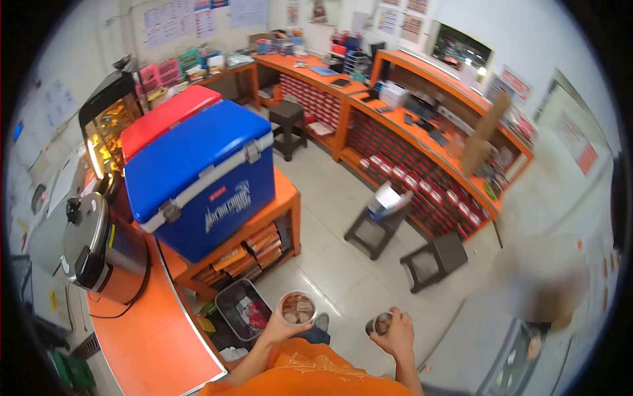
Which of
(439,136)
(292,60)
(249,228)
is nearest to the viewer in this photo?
(249,228)

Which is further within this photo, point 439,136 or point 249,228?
point 439,136

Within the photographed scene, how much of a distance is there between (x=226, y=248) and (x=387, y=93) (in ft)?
5.35

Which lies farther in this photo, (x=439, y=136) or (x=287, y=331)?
(x=439, y=136)

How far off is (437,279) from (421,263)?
206 millimetres

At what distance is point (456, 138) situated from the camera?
127.5 cm

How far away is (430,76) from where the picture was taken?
4.015 ft

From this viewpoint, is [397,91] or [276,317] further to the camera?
[397,91]

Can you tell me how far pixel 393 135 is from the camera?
5.575ft

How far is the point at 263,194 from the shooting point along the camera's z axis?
77.9 cm

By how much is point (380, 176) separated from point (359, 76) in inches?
42.62

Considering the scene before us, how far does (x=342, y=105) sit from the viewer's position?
66.93 inches

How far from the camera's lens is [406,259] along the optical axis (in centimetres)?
155.1

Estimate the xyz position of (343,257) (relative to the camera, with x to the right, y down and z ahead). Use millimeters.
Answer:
(222, 450, 1640)

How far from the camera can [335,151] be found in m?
2.11

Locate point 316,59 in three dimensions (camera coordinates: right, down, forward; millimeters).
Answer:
(-5, -1793, 2058)

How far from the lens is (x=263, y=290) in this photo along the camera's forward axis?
4.459 feet

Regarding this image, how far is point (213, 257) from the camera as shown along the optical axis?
0.79 meters

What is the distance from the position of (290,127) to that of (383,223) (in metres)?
1.31

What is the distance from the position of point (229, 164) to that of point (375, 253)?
54.49 inches

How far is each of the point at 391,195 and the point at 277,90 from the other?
2318 millimetres

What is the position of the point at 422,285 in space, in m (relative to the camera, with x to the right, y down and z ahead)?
(0.818, 0.635, 1.320)

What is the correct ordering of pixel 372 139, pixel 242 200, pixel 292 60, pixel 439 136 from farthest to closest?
pixel 292 60 > pixel 372 139 > pixel 439 136 > pixel 242 200
